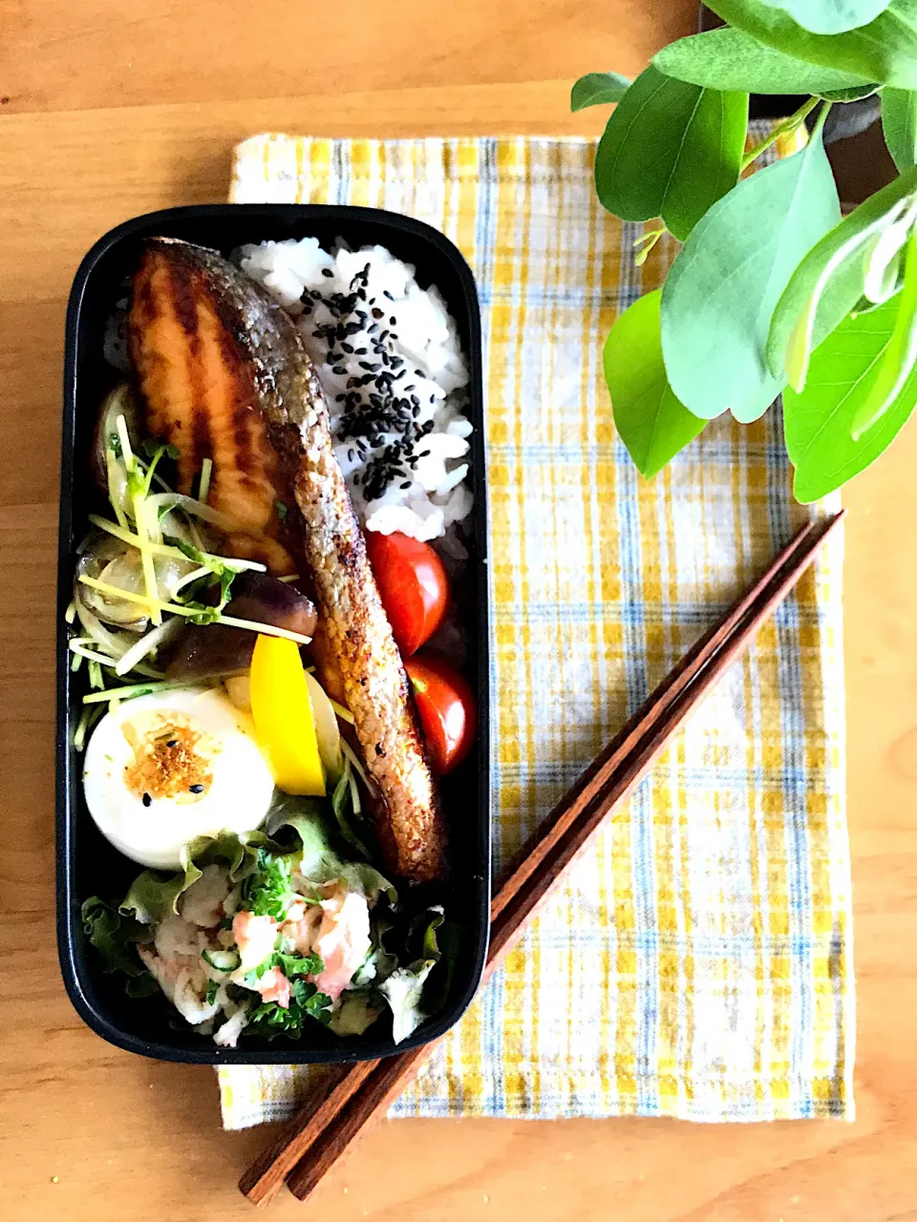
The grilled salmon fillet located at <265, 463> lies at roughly 0.36m from the camera.
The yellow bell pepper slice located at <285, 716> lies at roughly 0.35m from the camera.
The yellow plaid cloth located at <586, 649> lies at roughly 0.40m from the camera.
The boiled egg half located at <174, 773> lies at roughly 0.35m from the camera.
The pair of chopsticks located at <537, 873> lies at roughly 0.39m from the camera.
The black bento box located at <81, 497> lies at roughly 0.37m from the camera.
